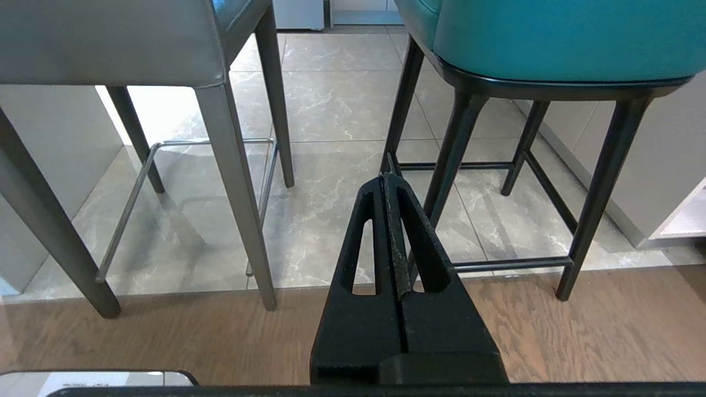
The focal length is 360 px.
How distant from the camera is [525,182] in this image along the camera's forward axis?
1.175m

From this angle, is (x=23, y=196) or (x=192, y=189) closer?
(x=23, y=196)

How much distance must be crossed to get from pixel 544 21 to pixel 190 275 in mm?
877

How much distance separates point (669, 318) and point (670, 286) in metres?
0.105

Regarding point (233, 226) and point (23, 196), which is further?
point (233, 226)

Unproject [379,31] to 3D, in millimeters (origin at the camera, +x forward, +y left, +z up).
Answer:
(2176, -149, 1043)

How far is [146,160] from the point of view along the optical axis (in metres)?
0.958

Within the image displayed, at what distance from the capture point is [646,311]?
2.768 feet

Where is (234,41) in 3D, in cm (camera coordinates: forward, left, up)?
(50.1, 17.1, 22.6)

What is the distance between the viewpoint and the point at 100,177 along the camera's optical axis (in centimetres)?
112.5

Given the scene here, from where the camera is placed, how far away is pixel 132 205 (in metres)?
0.858

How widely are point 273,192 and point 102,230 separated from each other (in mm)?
473

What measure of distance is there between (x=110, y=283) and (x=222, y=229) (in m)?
0.288

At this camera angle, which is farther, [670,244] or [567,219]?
[670,244]

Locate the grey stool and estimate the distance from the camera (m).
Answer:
[110, 44], 0.415 m

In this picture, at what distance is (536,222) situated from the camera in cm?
104.6

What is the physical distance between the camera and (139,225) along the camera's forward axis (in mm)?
991

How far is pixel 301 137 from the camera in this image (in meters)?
1.328

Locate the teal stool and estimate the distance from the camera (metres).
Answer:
(551, 38), 0.401 metres
